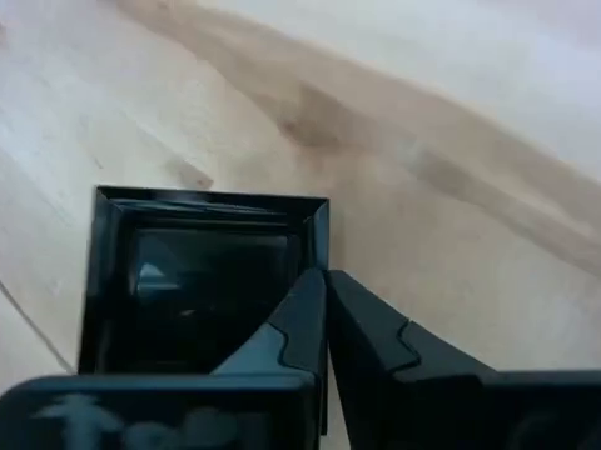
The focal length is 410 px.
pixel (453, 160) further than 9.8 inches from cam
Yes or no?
No

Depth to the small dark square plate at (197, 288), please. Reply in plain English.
The small dark square plate at (197, 288) is at a depth of 4.6 inches.

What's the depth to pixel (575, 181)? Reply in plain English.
Relative to the camera, pixel (575, 181) sits at a depth of 4.2 inches.

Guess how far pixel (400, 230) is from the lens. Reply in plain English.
Pixel (400, 230) has a depth from the camera of 4.6 inches.

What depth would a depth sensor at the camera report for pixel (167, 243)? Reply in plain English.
Pixel (167, 243) appears at a camera distance of 4.7 inches.

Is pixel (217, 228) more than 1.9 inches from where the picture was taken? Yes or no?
Yes

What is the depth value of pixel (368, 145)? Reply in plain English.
The distance between the lens and pixel (368, 145) is 4.9 inches.

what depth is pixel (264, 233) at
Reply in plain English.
The range from the camera to pixel (264, 233) is 4.7 inches.

